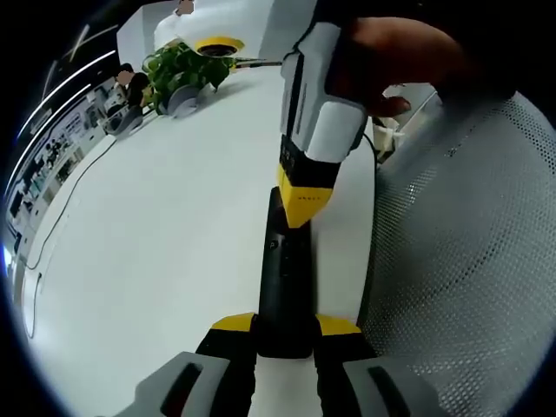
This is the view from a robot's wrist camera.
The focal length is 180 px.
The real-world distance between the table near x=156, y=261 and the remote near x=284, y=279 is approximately 0.130 metres.
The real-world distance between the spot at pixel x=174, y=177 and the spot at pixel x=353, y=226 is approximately 0.240 metres.
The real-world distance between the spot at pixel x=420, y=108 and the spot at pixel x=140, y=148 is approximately 1.017 metres.
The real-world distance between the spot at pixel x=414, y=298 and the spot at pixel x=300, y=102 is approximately 0.144 metres.
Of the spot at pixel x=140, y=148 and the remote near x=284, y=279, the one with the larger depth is the spot at pixel x=140, y=148.
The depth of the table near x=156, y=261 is 0.147 metres.
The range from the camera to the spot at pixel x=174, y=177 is 0.219 metres.
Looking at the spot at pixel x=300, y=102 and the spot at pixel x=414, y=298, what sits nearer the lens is the spot at pixel x=300, y=102.
